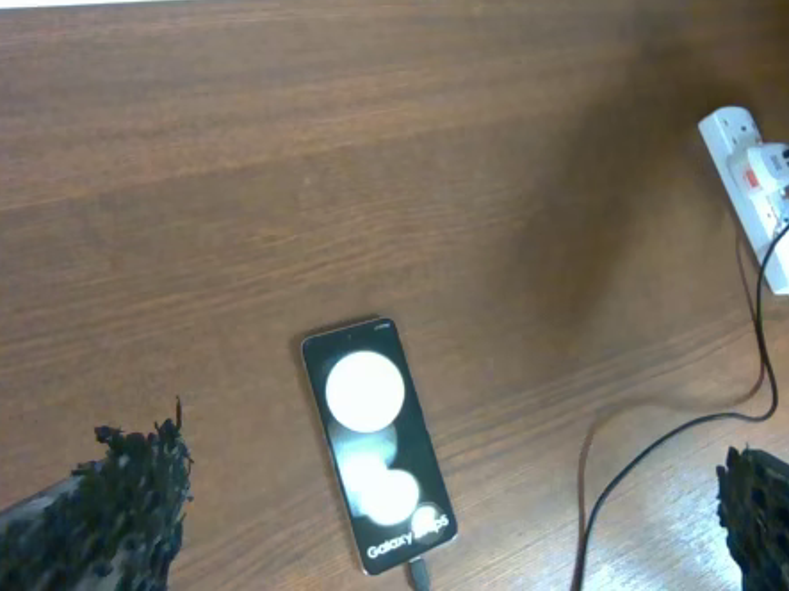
Input: To get my fingers lined up with the phone at (403, 522), which way and how far do I move sideways?
Output: 4.3cm left.
Input: would 10cm of forward travel leave the gripper short of the phone at (403, 522)
Output: Yes.
Input: On the wrist camera, does the arm need to shift up or down to be pointed dead at the phone at (403, 522)?
Output: Down.
